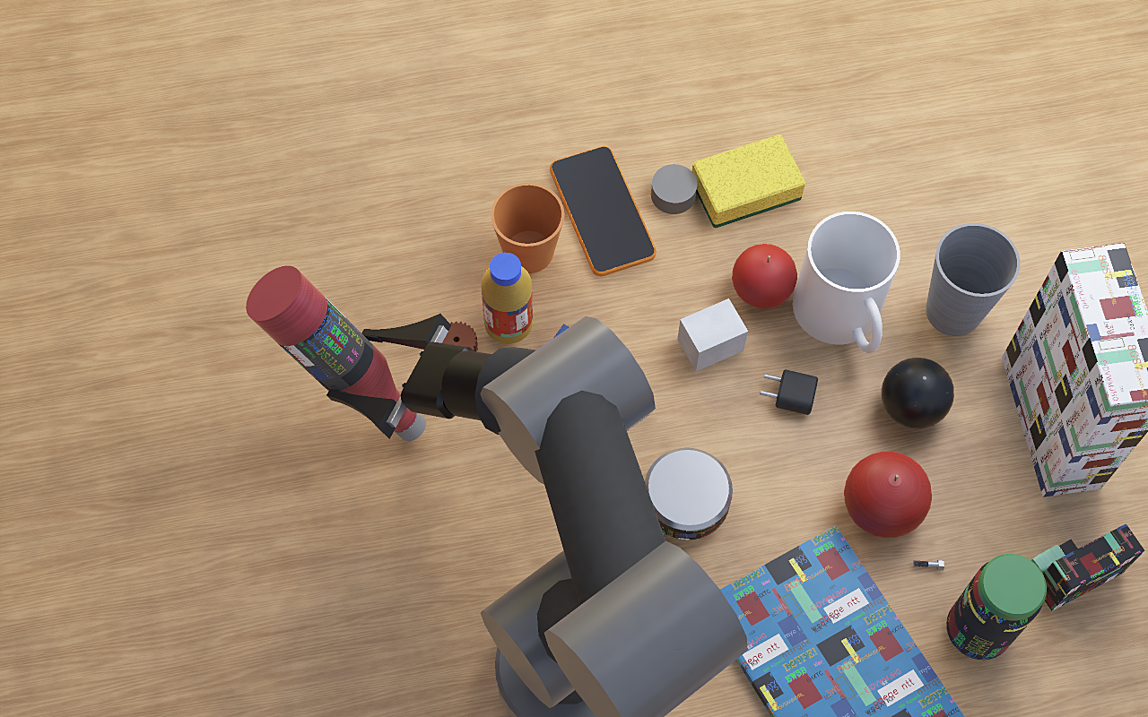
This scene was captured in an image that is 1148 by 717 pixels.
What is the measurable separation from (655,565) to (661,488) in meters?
0.410

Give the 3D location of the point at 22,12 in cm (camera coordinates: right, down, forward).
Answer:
(-61.8, -38.9, 186.6)

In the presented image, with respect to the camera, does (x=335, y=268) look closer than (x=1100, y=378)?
No

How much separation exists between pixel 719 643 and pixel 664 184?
69.8 centimetres

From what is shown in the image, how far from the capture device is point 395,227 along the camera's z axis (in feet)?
5.742

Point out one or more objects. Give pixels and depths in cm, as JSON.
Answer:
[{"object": "ball", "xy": [917, 393], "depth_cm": 160.0}, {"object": "bottle", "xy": [507, 299], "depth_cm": 161.3}]

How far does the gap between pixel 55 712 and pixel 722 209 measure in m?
0.816

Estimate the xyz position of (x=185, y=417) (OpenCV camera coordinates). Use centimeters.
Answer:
(-38.7, 5.8, 165.4)

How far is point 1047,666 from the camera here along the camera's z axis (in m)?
1.553

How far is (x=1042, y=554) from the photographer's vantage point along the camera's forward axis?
1586mm

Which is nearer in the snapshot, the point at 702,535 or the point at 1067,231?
the point at 702,535

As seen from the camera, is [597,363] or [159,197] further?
[159,197]

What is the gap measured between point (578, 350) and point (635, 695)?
324 mm

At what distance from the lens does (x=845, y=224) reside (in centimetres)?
164.7

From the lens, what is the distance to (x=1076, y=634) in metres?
1.567

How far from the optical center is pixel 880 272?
1680 mm

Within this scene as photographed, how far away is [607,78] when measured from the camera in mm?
1835

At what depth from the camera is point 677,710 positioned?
1.532m
